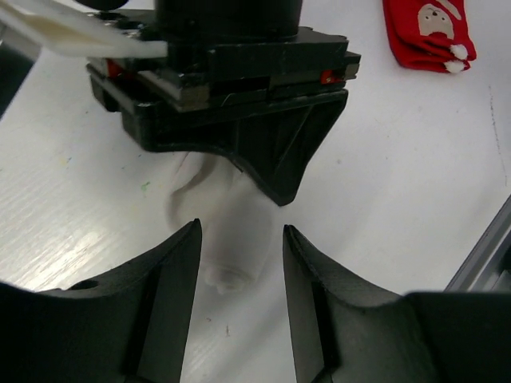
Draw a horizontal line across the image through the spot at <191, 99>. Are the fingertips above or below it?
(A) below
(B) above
(A)
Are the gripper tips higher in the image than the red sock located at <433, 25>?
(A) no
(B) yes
(A)
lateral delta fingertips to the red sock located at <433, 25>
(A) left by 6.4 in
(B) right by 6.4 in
(B)
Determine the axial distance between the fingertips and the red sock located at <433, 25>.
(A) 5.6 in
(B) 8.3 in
(B)
